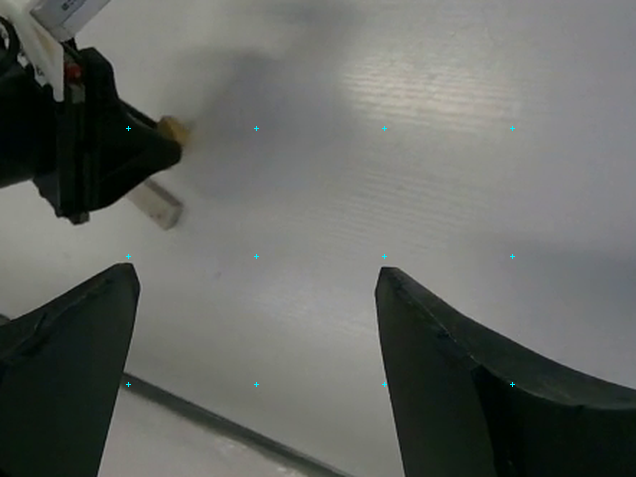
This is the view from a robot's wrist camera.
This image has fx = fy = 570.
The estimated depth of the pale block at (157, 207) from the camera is 411 mm.
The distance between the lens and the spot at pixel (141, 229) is 435 mm.
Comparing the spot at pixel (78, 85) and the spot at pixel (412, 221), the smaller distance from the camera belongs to the spot at pixel (78, 85).
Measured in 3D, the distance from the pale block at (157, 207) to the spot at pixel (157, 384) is 148 mm.
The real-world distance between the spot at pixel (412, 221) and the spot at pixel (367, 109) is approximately 72 mm.
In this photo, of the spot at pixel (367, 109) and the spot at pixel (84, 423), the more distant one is the spot at pixel (367, 109).
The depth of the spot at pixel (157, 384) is 455 mm.
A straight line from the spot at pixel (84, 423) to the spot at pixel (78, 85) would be 203 mm long.
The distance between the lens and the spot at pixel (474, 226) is 322 mm.
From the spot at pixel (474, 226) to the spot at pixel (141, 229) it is 252 mm.
